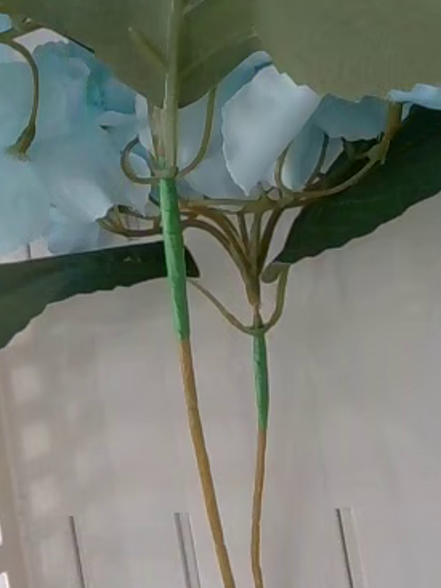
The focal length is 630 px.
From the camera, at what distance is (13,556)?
264 mm

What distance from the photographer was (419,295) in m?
0.206

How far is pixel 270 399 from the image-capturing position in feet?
0.744

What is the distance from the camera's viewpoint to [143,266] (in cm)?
20.9

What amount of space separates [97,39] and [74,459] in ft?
0.607

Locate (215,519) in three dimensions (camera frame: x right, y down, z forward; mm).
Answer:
(-2, 74, 214)

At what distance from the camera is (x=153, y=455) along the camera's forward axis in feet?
0.806

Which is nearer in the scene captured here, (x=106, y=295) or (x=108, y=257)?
(x=108, y=257)

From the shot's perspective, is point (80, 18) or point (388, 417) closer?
point (80, 18)

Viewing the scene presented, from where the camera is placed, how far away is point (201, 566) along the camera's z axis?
0.242m

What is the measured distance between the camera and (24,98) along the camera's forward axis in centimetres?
16.3

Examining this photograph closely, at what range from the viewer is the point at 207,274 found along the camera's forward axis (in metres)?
0.229

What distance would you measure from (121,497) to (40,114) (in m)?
0.154

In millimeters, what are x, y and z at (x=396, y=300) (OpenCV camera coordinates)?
(57, 2, 209)

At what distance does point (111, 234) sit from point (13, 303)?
4.6cm

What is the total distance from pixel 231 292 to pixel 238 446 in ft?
0.183

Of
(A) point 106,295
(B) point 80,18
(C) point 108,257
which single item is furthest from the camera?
(A) point 106,295

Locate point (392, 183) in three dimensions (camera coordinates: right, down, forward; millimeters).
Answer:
(46, -30, 168)

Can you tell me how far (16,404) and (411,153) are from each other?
0.621 ft

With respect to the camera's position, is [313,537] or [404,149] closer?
[404,149]

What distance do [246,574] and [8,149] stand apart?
17.0 cm

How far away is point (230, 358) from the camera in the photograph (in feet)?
0.757

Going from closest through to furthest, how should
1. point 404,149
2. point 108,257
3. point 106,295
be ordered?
point 404,149 < point 108,257 < point 106,295
